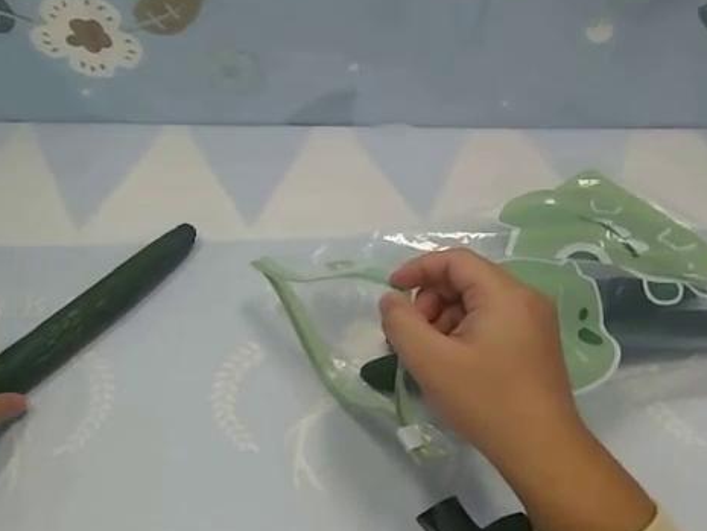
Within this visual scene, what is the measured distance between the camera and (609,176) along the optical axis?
2.100ft

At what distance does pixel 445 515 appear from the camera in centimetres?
40.0

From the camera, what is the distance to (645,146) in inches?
27.16

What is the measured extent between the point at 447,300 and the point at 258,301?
0.687 ft

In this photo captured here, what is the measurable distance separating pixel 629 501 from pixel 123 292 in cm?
38.7

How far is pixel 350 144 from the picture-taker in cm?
68.1

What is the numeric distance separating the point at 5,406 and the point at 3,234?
19.5 cm

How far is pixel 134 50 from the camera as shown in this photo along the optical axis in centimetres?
63.2

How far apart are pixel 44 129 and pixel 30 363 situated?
0.311m

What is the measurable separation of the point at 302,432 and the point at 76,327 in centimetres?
19.1

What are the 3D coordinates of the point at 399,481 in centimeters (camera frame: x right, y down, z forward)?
(3.0, 15.7, 47.3)

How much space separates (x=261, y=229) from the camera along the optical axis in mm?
616

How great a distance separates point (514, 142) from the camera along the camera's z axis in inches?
27.38

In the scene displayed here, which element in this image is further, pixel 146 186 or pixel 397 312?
pixel 146 186

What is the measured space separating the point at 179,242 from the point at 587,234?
32.5 cm

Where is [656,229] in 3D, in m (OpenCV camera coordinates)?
(0.233, -0.031, 0.593)

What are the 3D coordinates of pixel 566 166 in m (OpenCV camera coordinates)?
(0.183, -0.095, 0.656)

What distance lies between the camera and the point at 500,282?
14.27 inches

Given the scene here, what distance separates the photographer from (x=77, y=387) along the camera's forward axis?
0.513m
